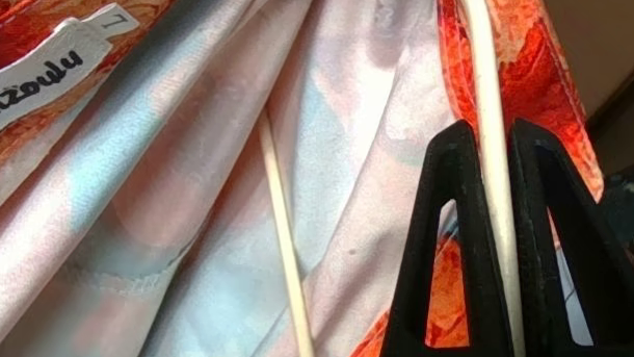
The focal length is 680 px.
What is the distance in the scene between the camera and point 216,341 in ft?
0.604

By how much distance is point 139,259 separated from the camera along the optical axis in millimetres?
177

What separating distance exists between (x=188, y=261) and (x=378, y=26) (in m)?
0.080

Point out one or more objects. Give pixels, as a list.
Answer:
- hanger (483, 49)

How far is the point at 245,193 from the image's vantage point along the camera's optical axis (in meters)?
0.178

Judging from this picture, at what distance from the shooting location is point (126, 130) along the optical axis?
0.504 feet

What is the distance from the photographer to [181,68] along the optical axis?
0.153 meters

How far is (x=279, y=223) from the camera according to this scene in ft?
0.574

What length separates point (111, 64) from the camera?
14.7 cm

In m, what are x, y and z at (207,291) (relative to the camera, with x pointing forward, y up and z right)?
(0.185, -0.030, -0.028)

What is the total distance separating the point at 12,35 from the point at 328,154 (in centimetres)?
7.0

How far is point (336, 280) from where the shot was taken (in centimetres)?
16.9

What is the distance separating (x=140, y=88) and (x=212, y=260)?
5.2 cm

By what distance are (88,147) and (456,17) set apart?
0.275 ft

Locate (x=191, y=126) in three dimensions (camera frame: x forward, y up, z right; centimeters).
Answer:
(16.7, 1.2, -2.9)
